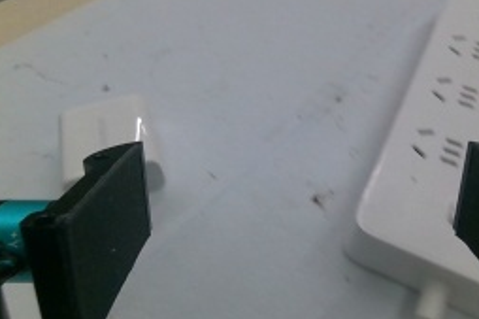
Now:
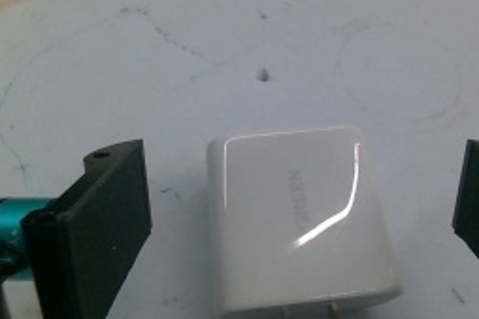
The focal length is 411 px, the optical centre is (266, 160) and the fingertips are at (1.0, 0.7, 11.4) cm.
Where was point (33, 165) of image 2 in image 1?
out of view
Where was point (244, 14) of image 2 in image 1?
[93, 56]
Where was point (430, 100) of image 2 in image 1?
[206, 84]
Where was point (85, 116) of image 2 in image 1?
out of view
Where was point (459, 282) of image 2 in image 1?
[214, 169]
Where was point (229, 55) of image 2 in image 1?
[84, 81]
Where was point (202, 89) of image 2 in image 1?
[67, 102]
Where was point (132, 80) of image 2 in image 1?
[23, 104]
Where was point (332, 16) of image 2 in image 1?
[149, 48]
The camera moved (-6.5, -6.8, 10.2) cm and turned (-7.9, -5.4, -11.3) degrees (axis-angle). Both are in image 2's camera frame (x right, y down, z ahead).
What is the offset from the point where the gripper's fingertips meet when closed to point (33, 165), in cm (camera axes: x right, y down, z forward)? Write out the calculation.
Match in image 1: out of view, so can't triangulate
Depth by eye ≈ 14.2 cm
Right of the camera = (x − centre x) × depth / focal length = (33 − 266) × 14.2 / 411 = -8.1 cm
Down from the camera = (y − centre y) × depth / focal length = (165 − 160) × 14.2 / 411 = 0.2 cm
From the fingertips = (right, down, depth) − fingertips = (-8.1, 0.2, 14.2) − (1.0, 0.7, 11.4) = (-9.1, -0.5, 2.8) cm
Between the fingers? no
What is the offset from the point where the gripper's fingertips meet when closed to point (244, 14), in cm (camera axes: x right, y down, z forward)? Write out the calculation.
Match in image 1: (93, 56)
Lens distortion: small
Without the rotation = (93, 56) rotated by (7.9, 5.4, 11.3) degrees = (159, -31)
Disparity in x = 159 − 244 = -85 px
Pixels from centre = 159 − 266 = -107 px
Depth = (focal length × move right − pixels from centre × move ahead) / disparity = (411 × (-6.5) − (-107) × 10.2) / (-85) = (-2671.5 − (-1091.4)) / (-85) = -1580.1 / (-85) = 18.6 cm
Right of the camera = (x − centre x) × depth / focal length = (244 − 266) × 18.6 / 411 = -1.0 cm
Down from the camera = (y − centre y) × depth / focal length = (14 − 160) × 18.6 / 411 = -6.6 cm
From the fingertips = (right, down, depth) − fingertips = (-1.0, -6.6, 18.6) − (1.0, 0.7, 11.4) = (-2.0, -7.3, 7.2) cm
Between the fingers? no
